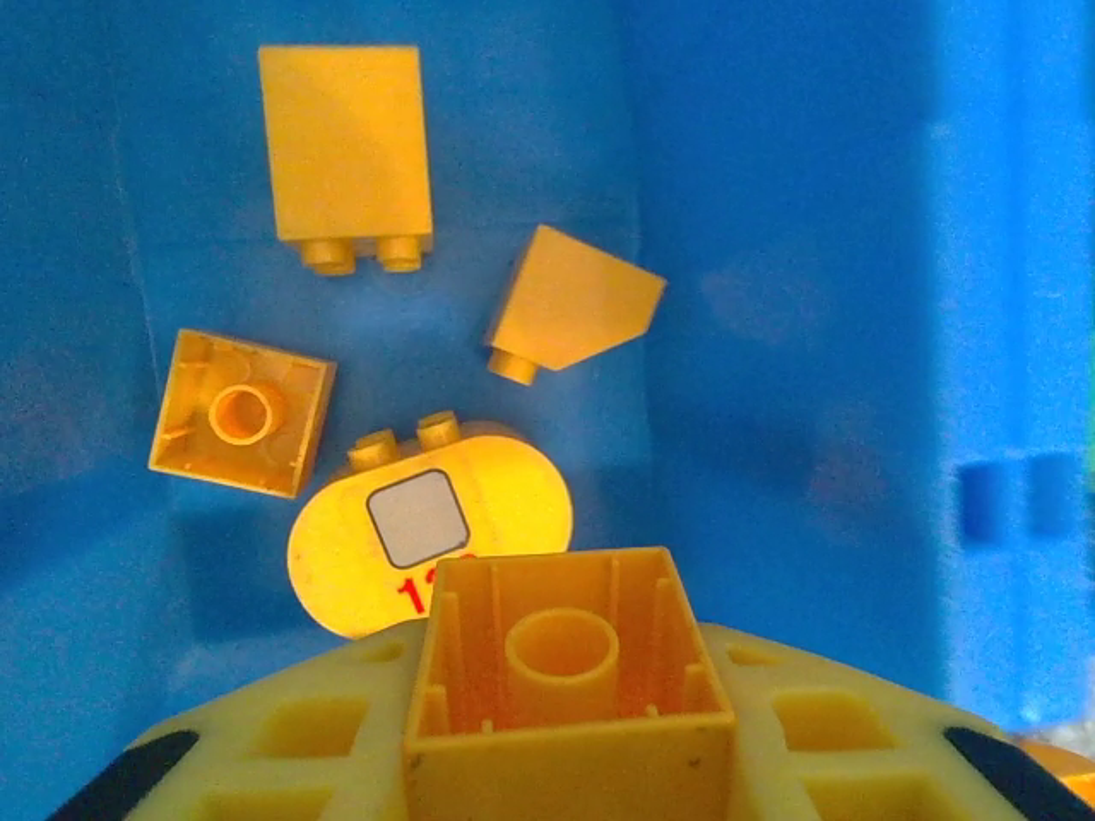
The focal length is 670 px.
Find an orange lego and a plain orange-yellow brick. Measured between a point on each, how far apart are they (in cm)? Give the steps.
Orange lego: pixel (245, 402), depth ≈ 15.6 cm
Plain orange-yellow brick: pixel (344, 106), depth ≈ 13.8 cm
Offset across the image ≈ 6.8 cm
Depth offset = 15.6 - 13.8 = 1.8 cm
Straight-line distance = √(offset across the image² + depth offset²) = √(6.8² + 1.8²) = 7.0 cm
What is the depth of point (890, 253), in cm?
9.1
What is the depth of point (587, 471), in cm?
18.7
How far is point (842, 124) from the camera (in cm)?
9.7
